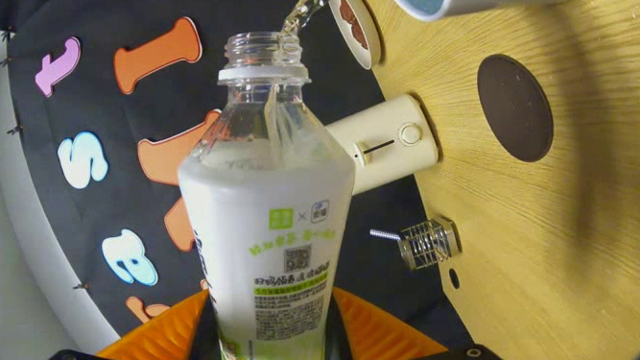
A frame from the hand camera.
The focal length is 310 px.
### Give me the range from the camera to the bottle seen at (x=269, y=225). (Use 'absent' if it's out of view.)
Approx. 83 mm

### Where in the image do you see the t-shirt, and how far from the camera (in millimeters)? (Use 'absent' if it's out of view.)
absent

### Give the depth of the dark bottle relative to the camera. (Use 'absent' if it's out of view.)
absent

### please estimate depth for the dark round coaster
(Use 'absent' if it's out of view.)
Approx. 209 mm

### Need depth of point (x=311, y=38) from the camera.
Approx. 638 mm

